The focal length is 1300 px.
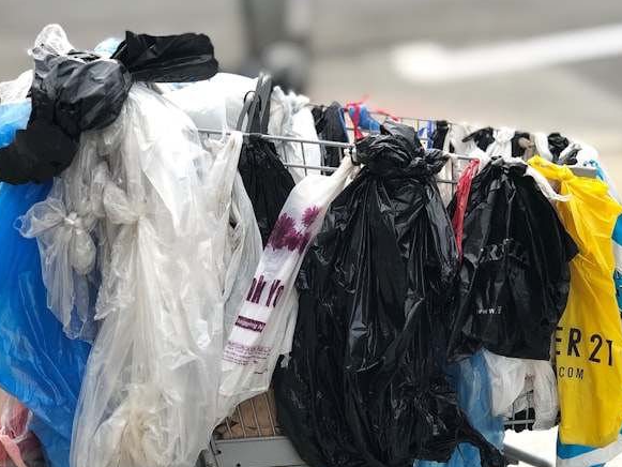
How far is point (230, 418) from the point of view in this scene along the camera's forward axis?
11.0 feet

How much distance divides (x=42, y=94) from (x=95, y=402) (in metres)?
0.75

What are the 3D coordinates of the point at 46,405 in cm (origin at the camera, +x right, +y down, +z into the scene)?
(-65, 42, 320)

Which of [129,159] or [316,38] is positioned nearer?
[129,159]

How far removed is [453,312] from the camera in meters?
3.23

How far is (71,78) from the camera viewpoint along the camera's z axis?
10.2 ft

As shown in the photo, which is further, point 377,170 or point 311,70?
point 311,70

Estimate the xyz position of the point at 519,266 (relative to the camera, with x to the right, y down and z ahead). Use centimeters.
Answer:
(52, 8, 323)

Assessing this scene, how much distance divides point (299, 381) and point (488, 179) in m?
0.70

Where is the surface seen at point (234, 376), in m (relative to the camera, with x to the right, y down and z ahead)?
(-0.19, 0.35, 3.19)

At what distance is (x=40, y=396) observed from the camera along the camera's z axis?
3.20 m

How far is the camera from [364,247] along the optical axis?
3221 millimetres

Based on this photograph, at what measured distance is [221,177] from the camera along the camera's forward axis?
128 inches

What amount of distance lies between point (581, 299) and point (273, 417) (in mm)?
841

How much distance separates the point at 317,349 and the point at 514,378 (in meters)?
0.50

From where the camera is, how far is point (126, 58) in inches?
131

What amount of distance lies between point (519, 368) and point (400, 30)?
31.9ft

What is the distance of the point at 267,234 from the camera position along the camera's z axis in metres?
3.38

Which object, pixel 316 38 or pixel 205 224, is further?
pixel 316 38

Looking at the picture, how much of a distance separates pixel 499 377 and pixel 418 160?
58cm

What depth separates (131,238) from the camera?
3185 millimetres
